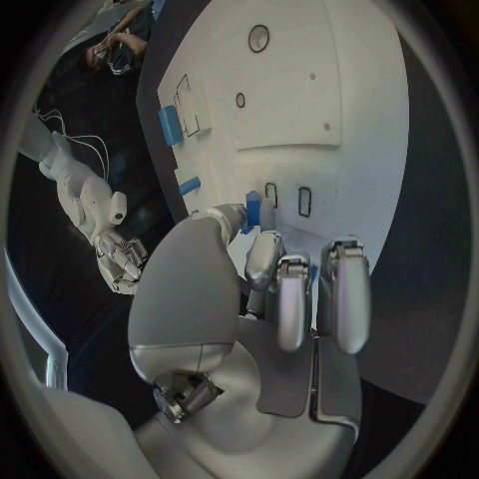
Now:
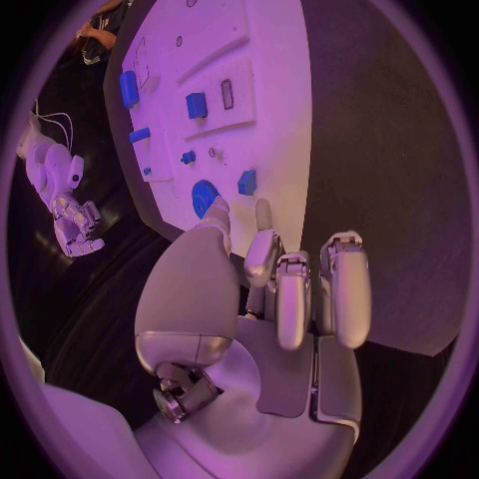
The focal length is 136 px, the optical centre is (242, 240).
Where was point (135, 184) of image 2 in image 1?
[175, 205]
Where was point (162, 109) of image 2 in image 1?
[214, 163]
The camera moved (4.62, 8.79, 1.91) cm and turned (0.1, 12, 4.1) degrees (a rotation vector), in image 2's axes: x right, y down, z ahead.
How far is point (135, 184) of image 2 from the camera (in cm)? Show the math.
In image 1: (175, 205)
Lens distortion: too large to triangulate
Depth ≈ 41.7 cm
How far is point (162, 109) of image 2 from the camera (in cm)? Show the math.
In image 1: (214, 163)
Lens distortion: too large to triangulate
Depth ≈ 16.6 cm
